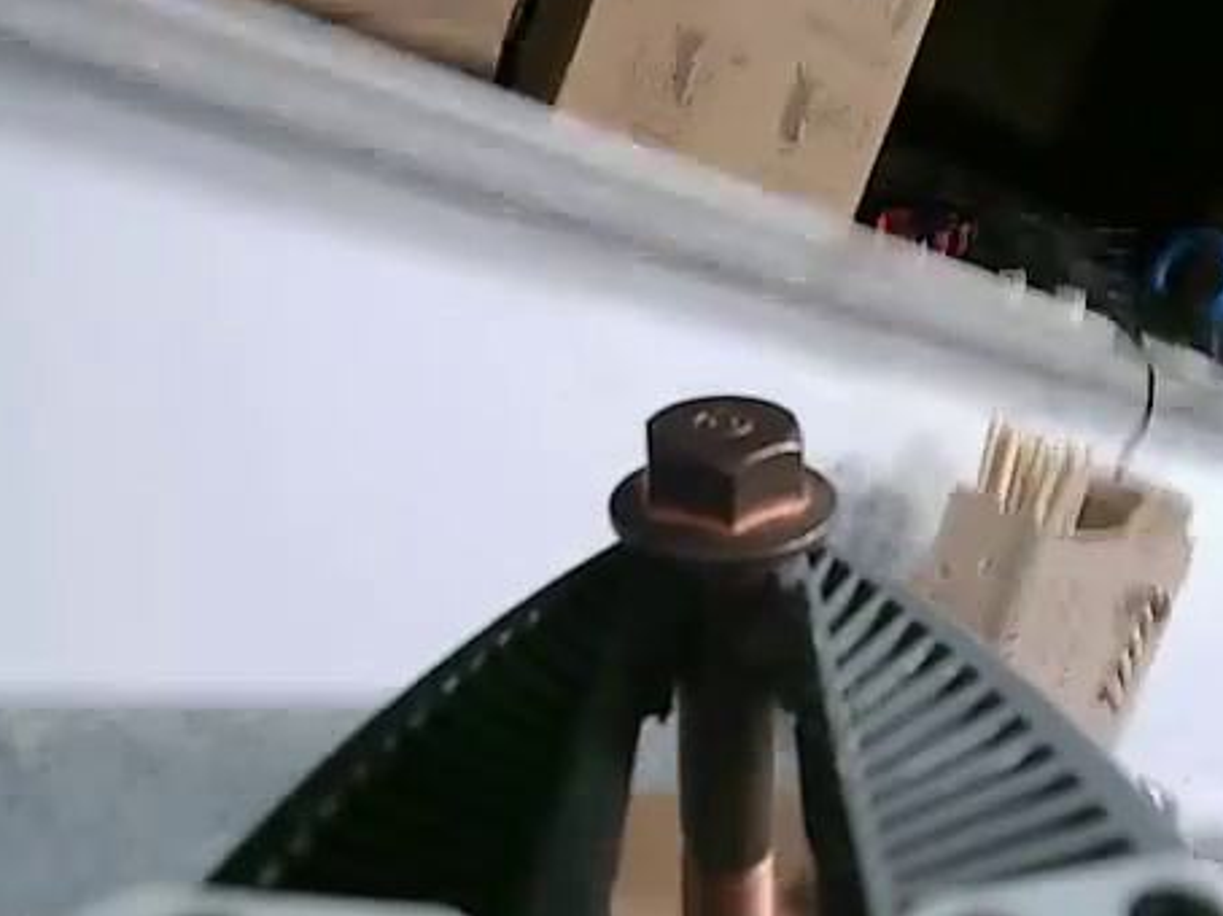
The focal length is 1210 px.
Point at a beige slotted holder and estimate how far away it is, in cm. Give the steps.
Location: (1060, 559)
Edges: (940, 524), (1162, 628)
Size in the image = √((1162 − 940)² + (628 − 524)²) = 245 px
Actual size ≈ 12.3 cm
Depth = focal length × actual size ÷ size in the image = 1210 × 12.3 ÷ 245 = 60.7 cm
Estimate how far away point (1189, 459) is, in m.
0.776
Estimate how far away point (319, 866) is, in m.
0.083
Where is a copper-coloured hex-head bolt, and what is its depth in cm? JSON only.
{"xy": [723, 491], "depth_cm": 11.5}
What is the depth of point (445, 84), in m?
0.443
